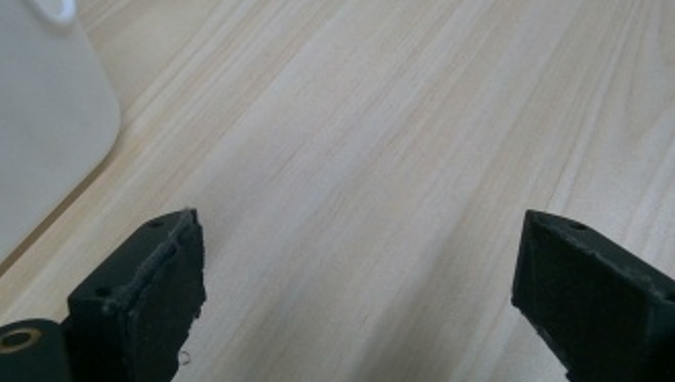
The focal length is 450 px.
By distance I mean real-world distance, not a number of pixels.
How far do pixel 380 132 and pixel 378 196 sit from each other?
25mm

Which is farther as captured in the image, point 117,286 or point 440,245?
point 440,245

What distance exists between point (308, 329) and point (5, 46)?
0.103 m

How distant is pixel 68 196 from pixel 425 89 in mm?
131

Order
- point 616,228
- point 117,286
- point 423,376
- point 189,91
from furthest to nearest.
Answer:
point 189,91
point 616,228
point 423,376
point 117,286

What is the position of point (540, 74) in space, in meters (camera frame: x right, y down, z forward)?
(0.076, -0.043, 0.172)

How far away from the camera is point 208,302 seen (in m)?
0.132

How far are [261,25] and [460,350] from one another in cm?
14.1

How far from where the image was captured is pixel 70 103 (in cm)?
12.2

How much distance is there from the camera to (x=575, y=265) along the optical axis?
3.00 inches

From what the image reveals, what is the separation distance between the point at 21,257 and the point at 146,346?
10.0 centimetres

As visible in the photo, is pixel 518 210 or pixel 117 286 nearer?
pixel 117 286

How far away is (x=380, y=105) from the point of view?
164 mm

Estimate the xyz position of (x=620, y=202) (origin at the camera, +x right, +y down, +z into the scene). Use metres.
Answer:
(0.093, 0.004, 0.149)

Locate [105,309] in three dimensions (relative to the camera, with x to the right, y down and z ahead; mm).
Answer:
(-32, 16, 60)

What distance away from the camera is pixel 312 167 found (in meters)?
0.153

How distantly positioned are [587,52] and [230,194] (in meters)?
0.146

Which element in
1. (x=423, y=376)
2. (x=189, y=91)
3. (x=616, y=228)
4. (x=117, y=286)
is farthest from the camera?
(x=189, y=91)

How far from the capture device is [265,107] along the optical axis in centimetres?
16.3

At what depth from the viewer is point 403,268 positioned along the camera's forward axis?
138mm

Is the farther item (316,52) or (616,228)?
(316,52)

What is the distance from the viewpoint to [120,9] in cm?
18.4

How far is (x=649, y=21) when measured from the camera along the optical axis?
0.184 m
